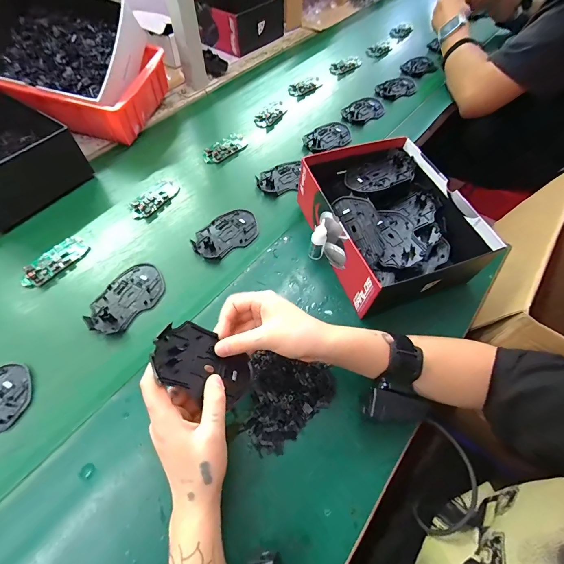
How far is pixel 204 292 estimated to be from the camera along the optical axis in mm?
451

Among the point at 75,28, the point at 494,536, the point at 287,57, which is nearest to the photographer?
the point at 494,536

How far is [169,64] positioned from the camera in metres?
0.753

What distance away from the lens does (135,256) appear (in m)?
0.478

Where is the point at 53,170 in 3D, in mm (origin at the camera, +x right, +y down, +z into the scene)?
(-377, -184, 512)

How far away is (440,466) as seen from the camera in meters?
0.418

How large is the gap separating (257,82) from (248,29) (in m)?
0.179

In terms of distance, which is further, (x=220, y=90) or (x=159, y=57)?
(x=220, y=90)

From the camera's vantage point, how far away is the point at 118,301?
43.3 cm

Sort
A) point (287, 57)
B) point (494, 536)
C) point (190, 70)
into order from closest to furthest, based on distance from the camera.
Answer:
point (494, 536), point (190, 70), point (287, 57)

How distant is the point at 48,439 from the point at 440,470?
0.483 m

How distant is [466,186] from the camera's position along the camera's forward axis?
142.7 centimetres

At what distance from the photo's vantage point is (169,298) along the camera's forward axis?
444mm

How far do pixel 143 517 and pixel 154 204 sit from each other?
435mm

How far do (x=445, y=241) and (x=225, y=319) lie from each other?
0.347 metres

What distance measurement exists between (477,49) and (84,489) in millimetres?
997

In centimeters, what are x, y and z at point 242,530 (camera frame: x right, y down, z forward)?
(-3.9, 24.1, 30.1)

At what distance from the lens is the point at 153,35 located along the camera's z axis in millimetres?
735

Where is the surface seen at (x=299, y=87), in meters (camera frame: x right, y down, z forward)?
(0.041, -0.456, 0.728)

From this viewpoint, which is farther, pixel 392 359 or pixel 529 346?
pixel 529 346

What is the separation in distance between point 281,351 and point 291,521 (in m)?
0.169

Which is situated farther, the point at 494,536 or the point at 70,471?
the point at 70,471

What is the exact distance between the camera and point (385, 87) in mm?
743
